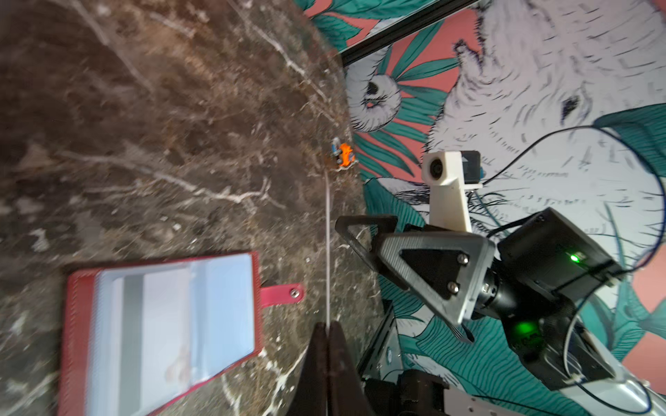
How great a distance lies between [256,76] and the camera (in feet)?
1.119

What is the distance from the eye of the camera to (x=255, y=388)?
257mm

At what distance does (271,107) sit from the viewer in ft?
1.183

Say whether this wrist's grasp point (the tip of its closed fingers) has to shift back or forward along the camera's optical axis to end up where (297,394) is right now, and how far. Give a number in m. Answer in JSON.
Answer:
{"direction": "back", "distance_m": 0.034}

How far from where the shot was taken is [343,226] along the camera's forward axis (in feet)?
0.842

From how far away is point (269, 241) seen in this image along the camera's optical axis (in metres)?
0.313

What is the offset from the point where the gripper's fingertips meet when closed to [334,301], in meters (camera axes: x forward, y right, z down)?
(0.335, 0.012, 0.122)

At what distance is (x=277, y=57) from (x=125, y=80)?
0.835ft

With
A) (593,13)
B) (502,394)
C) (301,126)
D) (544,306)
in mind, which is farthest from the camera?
(502,394)

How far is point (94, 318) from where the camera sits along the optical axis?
0.494 ft

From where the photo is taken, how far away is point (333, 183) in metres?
0.507

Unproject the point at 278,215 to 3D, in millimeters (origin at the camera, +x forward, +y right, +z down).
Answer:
(334, -71, 18)

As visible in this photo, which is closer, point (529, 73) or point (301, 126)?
point (301, 126)

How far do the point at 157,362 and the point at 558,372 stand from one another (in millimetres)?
355

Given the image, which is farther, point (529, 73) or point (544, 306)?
point (529, 73)

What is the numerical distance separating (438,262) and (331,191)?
0.320 m

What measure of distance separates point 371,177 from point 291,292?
513mm

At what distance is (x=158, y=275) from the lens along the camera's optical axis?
18.5 centimetres

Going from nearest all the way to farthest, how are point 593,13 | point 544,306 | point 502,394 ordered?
1. point 544,306
2. point 593,13
3. point 502,394

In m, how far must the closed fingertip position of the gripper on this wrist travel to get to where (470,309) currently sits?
0.137

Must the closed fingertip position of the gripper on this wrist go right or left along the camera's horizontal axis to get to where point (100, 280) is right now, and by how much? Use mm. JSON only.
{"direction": "left", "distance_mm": 152}

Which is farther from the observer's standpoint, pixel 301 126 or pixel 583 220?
pixel 583 220

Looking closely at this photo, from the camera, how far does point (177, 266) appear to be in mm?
198

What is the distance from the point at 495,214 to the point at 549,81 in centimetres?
30.1

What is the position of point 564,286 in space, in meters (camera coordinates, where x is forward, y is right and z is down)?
(0.213, 0.217, 0.072)

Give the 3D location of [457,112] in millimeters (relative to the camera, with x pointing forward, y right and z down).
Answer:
(616, 343, -222)

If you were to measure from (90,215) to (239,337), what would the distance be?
0.532 feet
